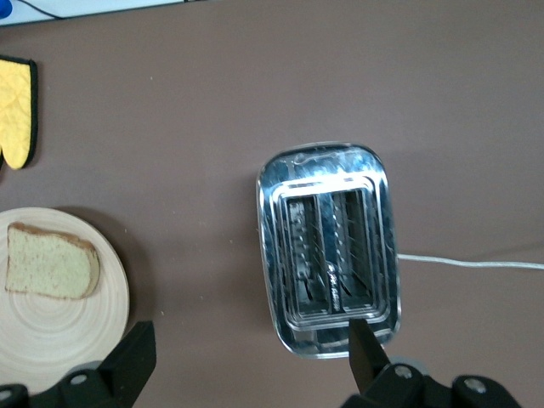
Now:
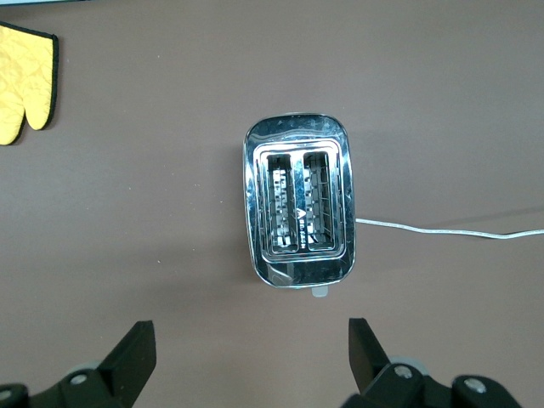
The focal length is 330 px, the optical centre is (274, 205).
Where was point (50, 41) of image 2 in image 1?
[27, 67]
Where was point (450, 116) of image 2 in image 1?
[492, 129]
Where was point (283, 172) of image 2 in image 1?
[303, 210]
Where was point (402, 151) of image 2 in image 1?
[437, 173]
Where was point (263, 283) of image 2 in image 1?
hidden
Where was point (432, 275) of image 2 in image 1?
[479, 315]
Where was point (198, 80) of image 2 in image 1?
[198, 103]
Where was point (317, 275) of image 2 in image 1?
hidden
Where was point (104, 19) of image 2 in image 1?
[88, 39]
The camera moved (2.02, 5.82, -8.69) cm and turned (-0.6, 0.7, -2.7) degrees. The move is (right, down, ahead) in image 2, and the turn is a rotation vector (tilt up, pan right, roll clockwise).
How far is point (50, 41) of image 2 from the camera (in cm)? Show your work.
Same point in image 1: (27, 67)
Lens distortion: small
Without the rotation = (27, 67) rotated by (0.6, -0.7, 2.7) degrees = (26, 50)
Shift in x = 26 - 50 = -24 px
Pixels from centre = 26 - 274 = -248 px
Depth = (focal length * move right - pixels from centre * move ahead) / shift = (330 * 2.02 - (-248) * (-8.69)) / (-24) = (666.6 - 2155.12) / (-24) = -1488.52 / (-24) = 62.0 cm
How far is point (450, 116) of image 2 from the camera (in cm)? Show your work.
Same point in image 1: (492, 129)
Lens distortion: small
Without the rotation = (492, 129) rotated by (0.6, -0.7, 2.7) degrees = (490, 136)
Shift in x = 490 - 450 = 40 px
Pixels from centre = 490 - 274 = 216 px
Depth = (focal length * move right - pixels from centre * move ahead) / shift = (330 * 2.02 - 216 * (-8.69)) / 40 = (666.6 - (-1877.04)) / 40 = 2543.64 / 40 = 63.6 cm
